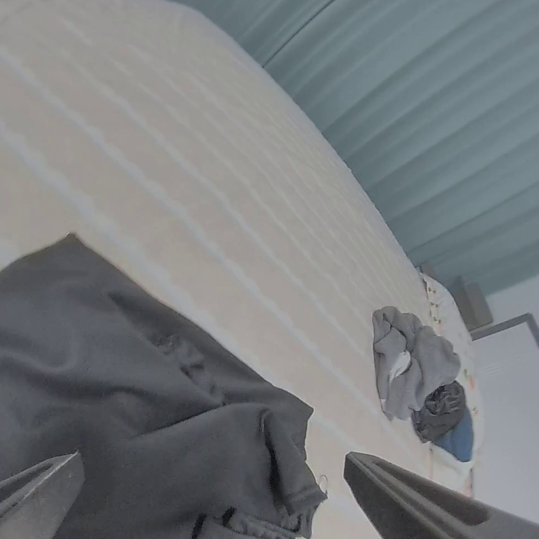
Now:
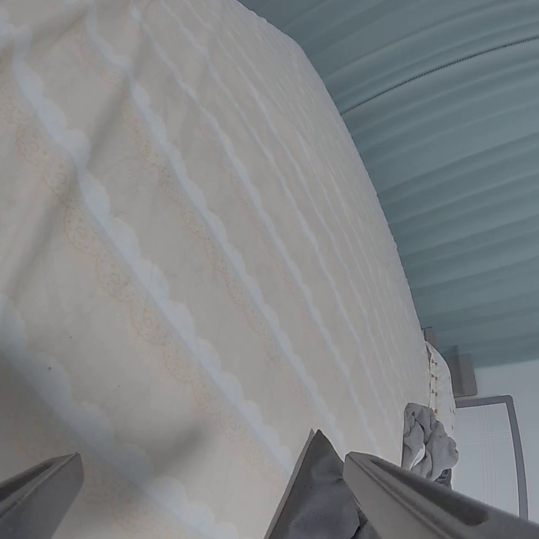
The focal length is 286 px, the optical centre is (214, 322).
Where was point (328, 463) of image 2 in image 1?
[87, 265]
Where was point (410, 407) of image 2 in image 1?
[380, 312]
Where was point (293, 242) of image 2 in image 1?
[81, 88]
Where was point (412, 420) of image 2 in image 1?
[385, 326]
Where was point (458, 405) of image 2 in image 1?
[474, 336]
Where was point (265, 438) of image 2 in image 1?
out of view
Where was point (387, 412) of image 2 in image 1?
[320, 294]
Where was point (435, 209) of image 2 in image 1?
[392, 128]
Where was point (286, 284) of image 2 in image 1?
[50, 110]
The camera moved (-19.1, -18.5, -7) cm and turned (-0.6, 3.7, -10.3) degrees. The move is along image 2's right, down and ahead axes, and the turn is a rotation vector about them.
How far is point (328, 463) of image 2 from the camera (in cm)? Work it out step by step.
Match in image 1: (87, 265)
Lens distortion: too large to triangulate
Depth ≈ 23.9 cm
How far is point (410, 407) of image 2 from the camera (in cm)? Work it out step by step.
Match in image 1: (380, 312)
Lens distortion: too large to triangulate
Depth ≈ 60.5 cm
